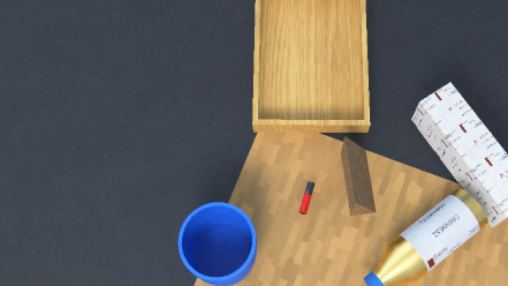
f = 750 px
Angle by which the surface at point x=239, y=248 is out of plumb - 90°
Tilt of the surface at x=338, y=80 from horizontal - 0°
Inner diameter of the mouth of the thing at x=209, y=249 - 9 cm
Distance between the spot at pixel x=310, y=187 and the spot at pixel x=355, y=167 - 8 cm
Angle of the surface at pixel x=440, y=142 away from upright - 0°
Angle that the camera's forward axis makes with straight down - 17°
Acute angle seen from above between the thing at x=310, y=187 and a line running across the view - 73°
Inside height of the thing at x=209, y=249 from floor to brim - 10 cm
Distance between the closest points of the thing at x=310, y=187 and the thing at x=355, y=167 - 4 cm
